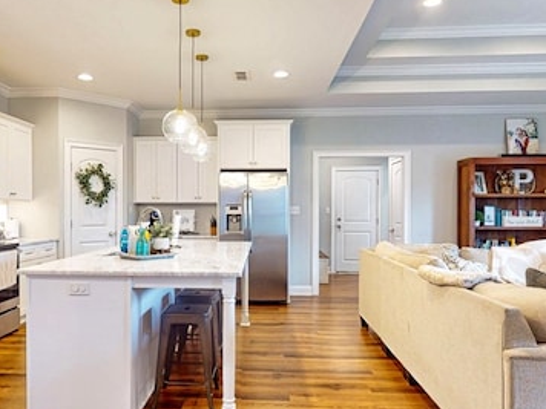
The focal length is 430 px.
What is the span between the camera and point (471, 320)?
6.82 feet

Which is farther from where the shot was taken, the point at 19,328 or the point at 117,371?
the point at 19,328

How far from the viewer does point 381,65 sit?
4915 mm

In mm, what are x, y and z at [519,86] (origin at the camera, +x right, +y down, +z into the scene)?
(2689, -1297, 5124)

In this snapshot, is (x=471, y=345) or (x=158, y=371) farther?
(x=158, y=371)

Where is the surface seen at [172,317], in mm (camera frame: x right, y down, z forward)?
(-609, 682, 2538)

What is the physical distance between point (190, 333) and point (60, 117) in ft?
10.0

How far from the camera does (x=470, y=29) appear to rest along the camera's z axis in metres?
4.60

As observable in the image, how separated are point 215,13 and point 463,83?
10.5ft

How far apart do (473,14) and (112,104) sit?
4.04 m

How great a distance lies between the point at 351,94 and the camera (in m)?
5.13

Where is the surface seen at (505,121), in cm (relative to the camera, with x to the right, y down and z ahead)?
(293, -105, 589)

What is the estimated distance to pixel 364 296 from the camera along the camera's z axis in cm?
417

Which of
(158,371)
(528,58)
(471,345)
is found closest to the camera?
(471,345)

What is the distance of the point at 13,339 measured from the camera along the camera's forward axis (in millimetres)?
3707

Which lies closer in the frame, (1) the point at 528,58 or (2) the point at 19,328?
(2) the point at 19,328

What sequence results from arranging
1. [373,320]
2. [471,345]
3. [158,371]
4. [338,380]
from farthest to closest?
[373,320] > [338,380] > [158,371] > [471,345]

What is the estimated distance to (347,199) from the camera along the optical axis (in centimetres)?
841

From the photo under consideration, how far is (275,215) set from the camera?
5.44 metres

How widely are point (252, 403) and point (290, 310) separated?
249 centimetres

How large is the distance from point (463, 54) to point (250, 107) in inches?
101

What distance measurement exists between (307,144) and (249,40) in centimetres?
246

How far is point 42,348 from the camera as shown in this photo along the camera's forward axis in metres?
2.26
